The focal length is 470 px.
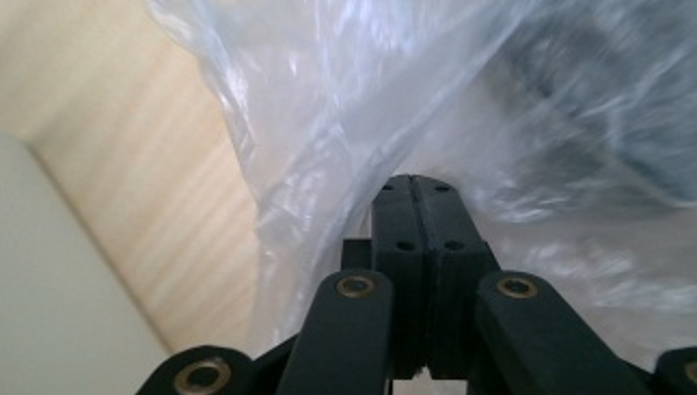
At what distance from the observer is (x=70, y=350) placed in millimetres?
123

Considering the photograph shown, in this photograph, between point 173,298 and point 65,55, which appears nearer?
point 173,298

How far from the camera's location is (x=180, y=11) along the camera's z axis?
18.6 centimetres

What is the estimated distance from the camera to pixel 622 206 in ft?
0.336

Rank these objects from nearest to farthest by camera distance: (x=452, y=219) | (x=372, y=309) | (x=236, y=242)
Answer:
1. (x=372, y=309)
2. (x=452, y=219)
3. (x=236, y=242)

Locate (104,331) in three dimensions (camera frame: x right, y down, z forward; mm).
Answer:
(-72, 40, 141)

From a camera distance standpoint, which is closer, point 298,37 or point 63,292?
point 63,292

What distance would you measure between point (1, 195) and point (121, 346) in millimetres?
62

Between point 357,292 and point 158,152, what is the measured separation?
0.422 feet

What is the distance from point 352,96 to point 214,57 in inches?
2.33

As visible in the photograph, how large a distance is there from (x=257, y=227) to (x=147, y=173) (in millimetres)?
53

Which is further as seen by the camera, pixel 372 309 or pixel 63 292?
pixel 63 292

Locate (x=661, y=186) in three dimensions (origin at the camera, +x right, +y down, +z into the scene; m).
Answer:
(0.078, -0.003, 0.112)

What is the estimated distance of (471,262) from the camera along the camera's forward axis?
8.1 centimetres

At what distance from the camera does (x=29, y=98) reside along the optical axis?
208 millimetres

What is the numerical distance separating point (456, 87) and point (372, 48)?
35 millimetres

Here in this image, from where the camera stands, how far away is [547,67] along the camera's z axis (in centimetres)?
12.3

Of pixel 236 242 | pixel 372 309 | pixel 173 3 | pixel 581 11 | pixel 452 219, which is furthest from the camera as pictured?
pixel 173 3

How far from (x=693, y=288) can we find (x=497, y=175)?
0.179 feet

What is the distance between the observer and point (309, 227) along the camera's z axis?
5.58 inches

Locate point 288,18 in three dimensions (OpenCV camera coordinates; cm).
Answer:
(-2.1, -6.4, 17.1)

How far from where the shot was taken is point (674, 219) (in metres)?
0.114

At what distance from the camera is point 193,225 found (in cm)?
16.4
